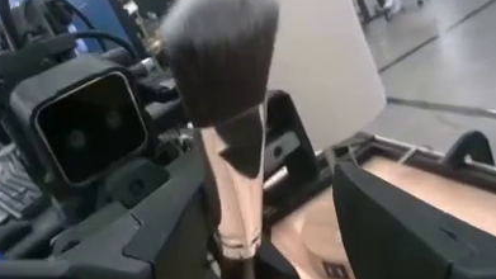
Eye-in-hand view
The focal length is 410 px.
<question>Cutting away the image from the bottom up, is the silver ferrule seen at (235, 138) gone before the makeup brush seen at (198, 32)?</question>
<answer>yes</answer>
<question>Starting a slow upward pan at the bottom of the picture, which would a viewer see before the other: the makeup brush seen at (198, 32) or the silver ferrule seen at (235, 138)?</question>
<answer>the silver ferrule</answer>
